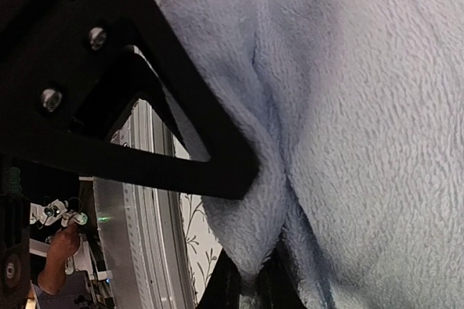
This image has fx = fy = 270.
fingertips to the towel seen at (352,70):
7.6 cm.
